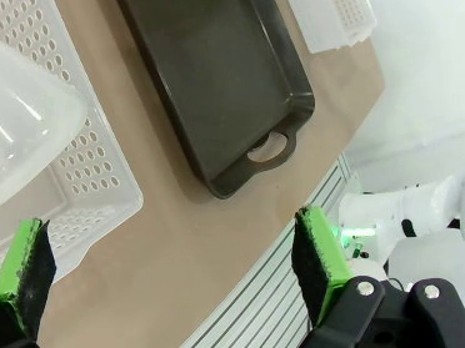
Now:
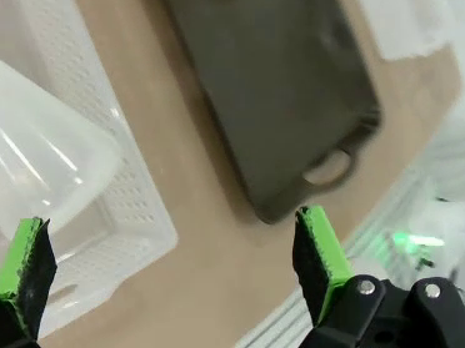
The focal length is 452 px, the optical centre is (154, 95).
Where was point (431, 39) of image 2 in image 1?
[355, 35]
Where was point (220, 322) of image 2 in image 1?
[179, 303]
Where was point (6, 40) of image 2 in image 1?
out of view
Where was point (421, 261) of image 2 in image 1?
[355, 252]
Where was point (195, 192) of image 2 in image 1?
[146, 168]
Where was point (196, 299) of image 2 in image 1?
[155, 280]
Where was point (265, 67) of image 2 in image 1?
[205, 50]
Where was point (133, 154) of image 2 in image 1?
[95, 113]
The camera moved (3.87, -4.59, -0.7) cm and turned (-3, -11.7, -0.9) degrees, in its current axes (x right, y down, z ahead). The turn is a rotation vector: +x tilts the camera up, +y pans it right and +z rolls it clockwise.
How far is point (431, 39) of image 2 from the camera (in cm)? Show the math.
Same point in image 1: (355, 35)
Lens distortion: too large to triangulate
Estimated depth ≈ 65.3 cm
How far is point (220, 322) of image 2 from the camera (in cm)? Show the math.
Same point in image 1: (179, 303)
Lens distortion: too large to triangulate
Estimated depth ≈ 41.7 cm
